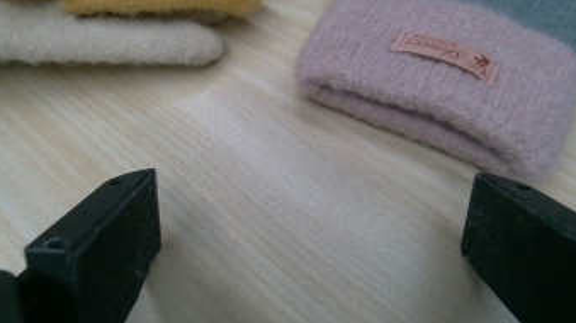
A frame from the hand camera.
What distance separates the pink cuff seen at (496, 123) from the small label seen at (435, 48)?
2.9 cm

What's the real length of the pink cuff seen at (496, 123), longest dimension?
7.9 cm

